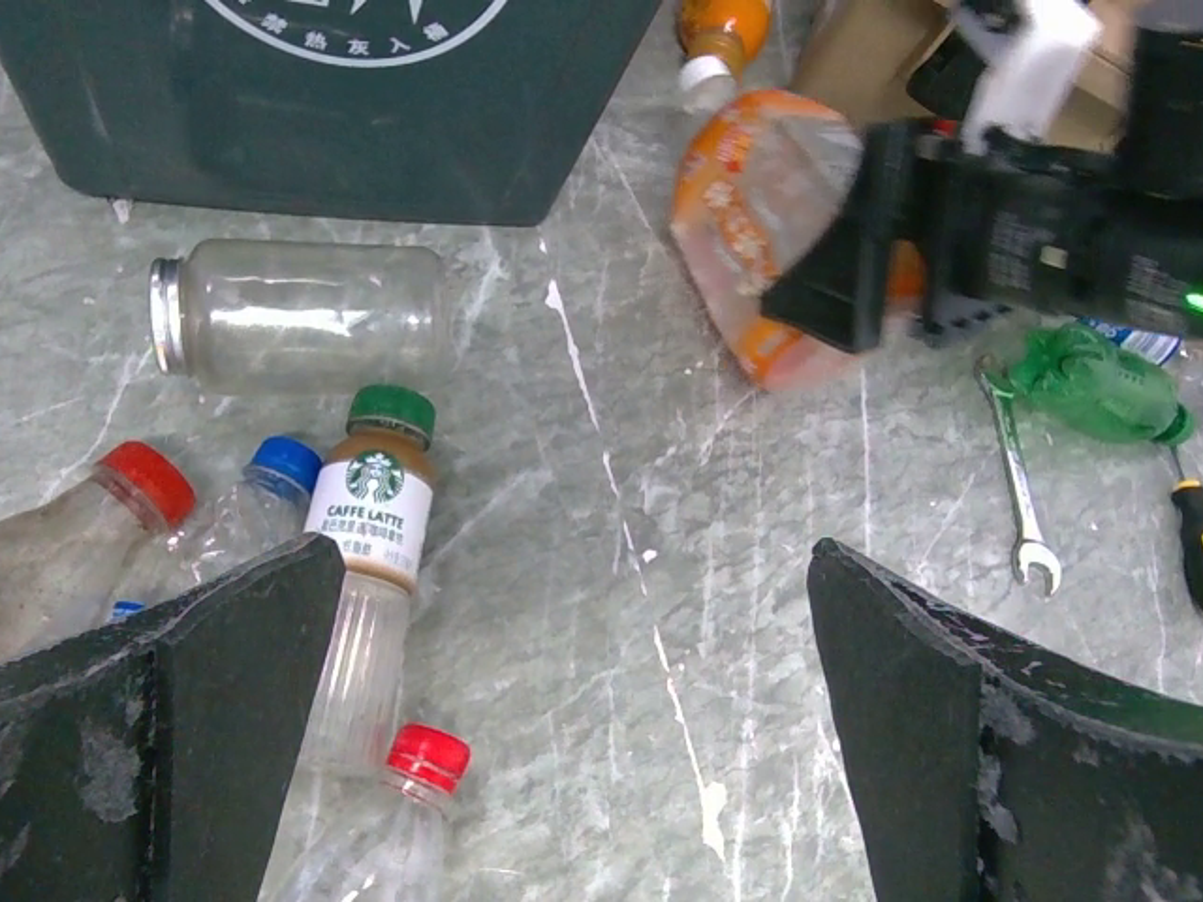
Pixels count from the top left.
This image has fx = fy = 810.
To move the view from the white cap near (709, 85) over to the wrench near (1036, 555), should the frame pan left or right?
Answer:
right
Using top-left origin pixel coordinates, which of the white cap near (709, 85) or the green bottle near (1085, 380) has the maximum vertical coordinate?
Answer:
the green bottle
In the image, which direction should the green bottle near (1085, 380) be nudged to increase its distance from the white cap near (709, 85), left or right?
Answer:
right
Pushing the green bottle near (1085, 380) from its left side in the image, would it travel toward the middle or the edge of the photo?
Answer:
the edge
